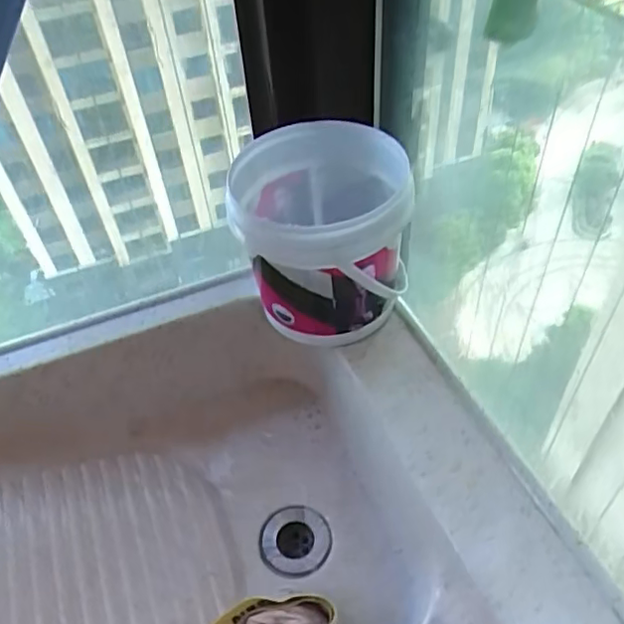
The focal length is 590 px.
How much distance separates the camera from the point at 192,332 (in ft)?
1.903

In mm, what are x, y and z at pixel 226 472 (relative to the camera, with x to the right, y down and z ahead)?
(-83, 156, 574)

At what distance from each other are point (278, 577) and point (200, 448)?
0.493 feet

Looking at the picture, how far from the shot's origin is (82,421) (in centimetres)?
57.3

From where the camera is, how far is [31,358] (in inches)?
21.26

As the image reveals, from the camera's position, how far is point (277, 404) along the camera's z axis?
631 millimetres

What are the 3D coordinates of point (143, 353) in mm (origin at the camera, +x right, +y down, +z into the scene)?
(-162, 40, 568)

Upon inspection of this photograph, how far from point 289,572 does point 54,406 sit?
26.7cm

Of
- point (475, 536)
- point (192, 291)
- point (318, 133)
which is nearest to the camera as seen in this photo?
point (475, 536)

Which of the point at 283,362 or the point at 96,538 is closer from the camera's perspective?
the point at 96,538

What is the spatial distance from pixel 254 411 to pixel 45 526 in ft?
0.727

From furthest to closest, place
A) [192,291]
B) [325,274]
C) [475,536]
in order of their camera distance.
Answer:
[192,291] > [325,274] > [475,536]

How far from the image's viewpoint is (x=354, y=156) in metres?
0.520

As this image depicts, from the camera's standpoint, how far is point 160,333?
566 mm

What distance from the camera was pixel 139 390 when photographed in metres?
0.589

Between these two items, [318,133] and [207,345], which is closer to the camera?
[318,133]

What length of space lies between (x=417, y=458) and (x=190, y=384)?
0.271 metres

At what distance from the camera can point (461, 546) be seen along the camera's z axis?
40.3 centimetres

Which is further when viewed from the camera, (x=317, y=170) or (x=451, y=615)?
(x=317, y=170)

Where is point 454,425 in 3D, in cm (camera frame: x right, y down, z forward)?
(11.1, 8.9, 46.2)

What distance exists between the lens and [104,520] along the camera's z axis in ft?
1.715

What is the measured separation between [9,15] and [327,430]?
434mm

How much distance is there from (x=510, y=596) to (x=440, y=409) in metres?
0.144
